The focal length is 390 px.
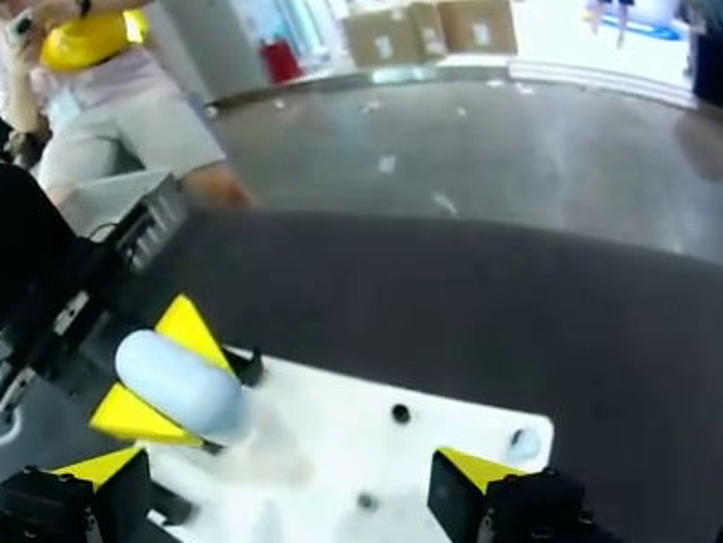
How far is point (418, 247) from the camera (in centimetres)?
34.3

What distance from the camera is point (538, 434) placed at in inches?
7.98

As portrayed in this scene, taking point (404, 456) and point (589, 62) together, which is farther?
point (589, 62)

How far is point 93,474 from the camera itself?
2.39 inches

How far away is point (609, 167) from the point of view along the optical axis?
1.490 m

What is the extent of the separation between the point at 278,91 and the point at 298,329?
11.153 ft

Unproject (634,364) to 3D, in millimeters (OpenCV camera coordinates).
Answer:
(198, 57, 218)

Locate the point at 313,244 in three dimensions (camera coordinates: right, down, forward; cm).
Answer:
(-4.7, -2.7, 38.1)

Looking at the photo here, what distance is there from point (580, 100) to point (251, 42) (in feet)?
8.502

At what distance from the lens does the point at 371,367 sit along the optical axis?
27.1 cm

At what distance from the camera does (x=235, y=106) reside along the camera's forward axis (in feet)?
11.046

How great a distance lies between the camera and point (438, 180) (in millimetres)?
1680

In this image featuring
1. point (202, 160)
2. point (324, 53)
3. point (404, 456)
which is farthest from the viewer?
point (324, 53)

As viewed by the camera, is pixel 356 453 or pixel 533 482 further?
pixel 356 453

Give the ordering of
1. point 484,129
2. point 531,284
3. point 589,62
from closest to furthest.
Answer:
point 531,284, point 484,129, point 589,62

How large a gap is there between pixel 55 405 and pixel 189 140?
0.800 metres

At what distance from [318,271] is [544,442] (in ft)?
0.782

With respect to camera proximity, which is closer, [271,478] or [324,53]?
[271,478]

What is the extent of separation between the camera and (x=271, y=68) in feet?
10.026

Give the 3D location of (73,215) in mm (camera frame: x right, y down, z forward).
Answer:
(-535, -127, 577)

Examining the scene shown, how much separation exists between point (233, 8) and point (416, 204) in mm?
2520

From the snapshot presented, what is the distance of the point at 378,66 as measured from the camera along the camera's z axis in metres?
2.830

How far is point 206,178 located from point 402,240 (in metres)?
0.787
